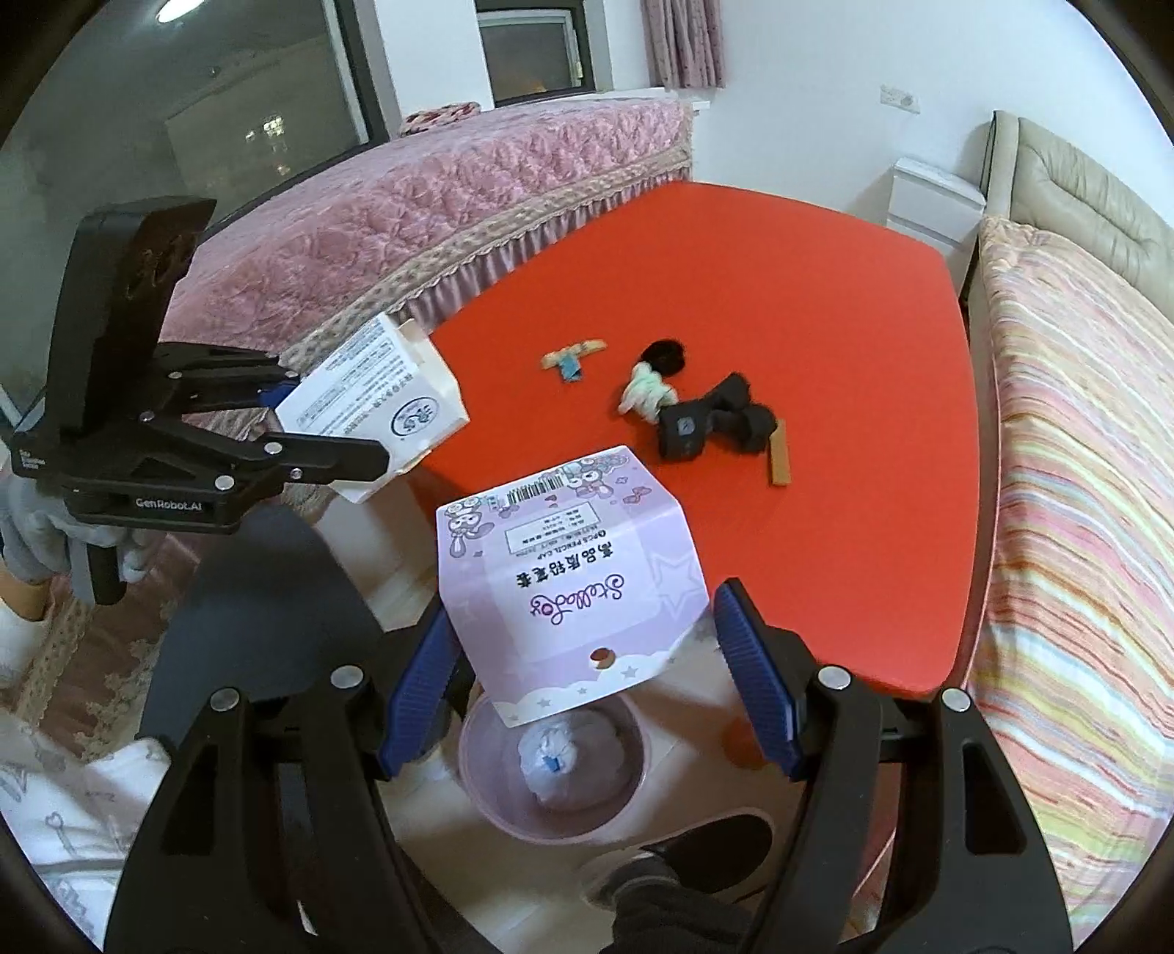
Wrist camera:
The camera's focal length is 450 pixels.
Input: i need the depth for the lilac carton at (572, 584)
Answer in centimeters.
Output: 11 cm
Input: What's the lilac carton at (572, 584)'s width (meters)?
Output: 0.06 m
